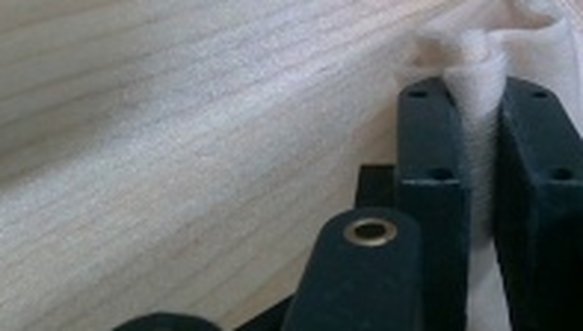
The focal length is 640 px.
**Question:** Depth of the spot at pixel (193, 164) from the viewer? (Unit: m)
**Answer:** about 0.119 m

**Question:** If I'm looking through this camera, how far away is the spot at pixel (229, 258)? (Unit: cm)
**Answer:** about 11.4 cm

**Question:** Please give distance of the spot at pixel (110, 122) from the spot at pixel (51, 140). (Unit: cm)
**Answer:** about 0.9 cm

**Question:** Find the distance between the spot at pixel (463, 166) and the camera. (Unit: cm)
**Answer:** about 7.9 cm

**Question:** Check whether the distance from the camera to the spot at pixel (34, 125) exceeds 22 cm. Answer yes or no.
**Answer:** no

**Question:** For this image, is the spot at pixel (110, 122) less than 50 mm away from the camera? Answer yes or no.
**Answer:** no

